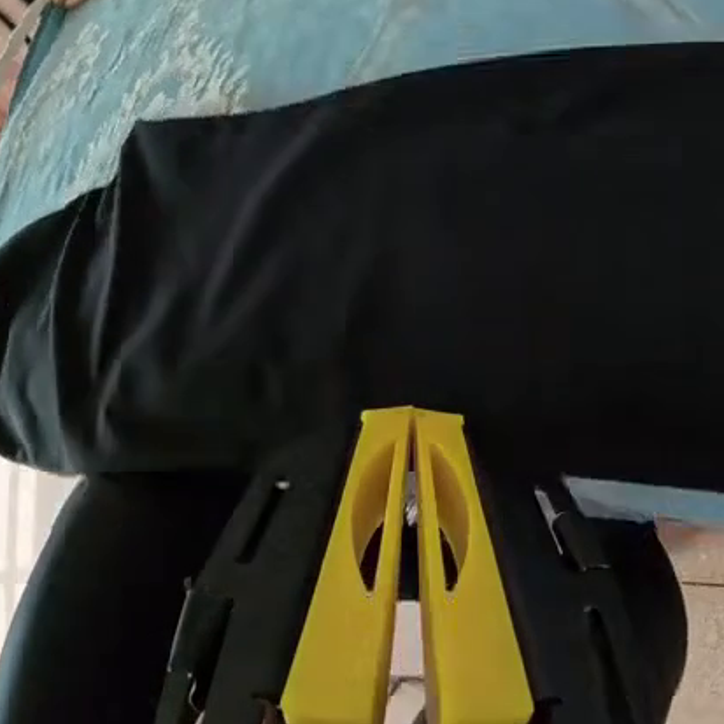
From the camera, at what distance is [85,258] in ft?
1.371

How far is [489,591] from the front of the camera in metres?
0.071

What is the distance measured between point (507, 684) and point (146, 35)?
0.780m

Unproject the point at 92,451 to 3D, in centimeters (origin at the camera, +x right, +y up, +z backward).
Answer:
(-20.4, -6.1, -33.7)

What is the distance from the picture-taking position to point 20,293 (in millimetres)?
478

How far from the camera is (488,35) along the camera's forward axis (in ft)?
0.928

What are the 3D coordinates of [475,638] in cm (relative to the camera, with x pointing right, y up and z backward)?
(1.6, -4.0, -6.3)

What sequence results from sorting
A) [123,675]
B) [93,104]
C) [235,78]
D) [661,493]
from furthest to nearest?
[93,104]
[235,78]
[123,675]
[661,493]

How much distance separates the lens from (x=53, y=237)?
0.459 m

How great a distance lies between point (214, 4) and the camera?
492 millimetres

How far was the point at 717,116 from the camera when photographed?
18.5 cm

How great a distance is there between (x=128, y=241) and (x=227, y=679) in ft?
1.267

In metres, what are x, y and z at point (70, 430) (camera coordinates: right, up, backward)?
(-0.233, -0.048, -0.355)

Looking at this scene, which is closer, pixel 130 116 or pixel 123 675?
pixel 123 675

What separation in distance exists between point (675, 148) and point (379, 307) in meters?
0.168

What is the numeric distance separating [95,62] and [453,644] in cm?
89.4

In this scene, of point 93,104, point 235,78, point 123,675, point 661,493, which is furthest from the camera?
point 93,104

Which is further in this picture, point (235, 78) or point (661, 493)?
point (235, 78)

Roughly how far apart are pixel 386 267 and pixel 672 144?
0.157 m

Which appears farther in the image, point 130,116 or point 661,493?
point 130,116

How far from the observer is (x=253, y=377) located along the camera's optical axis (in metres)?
0.289

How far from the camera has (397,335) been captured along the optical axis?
0.249 m

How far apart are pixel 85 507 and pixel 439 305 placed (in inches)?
11.63
